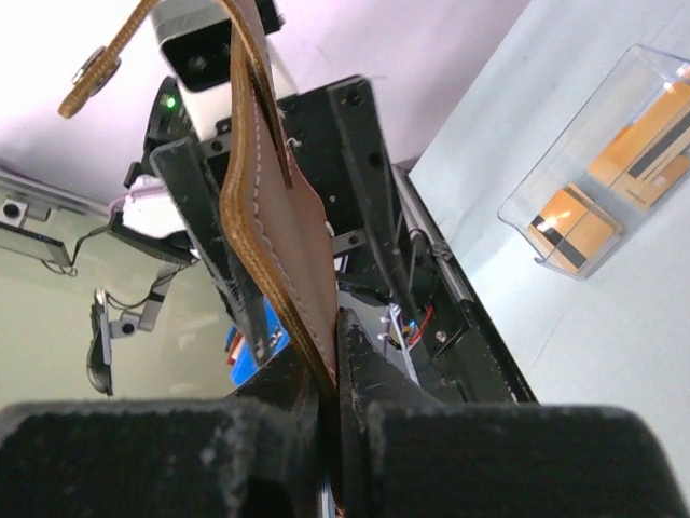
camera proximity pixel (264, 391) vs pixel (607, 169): Pixel (264, 391)
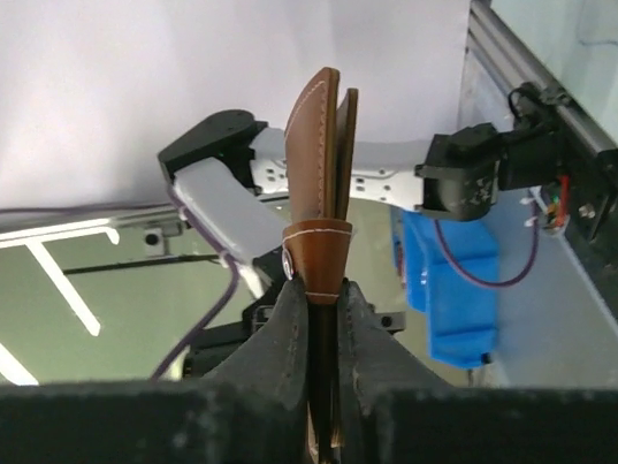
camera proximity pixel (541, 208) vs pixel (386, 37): Pixel (541, 208)
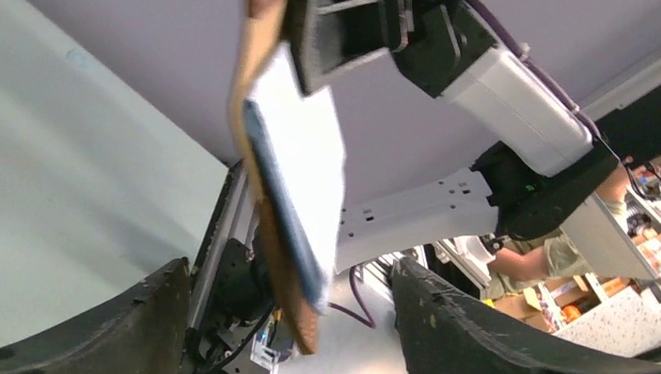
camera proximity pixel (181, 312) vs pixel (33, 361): Pixel (33, 361)
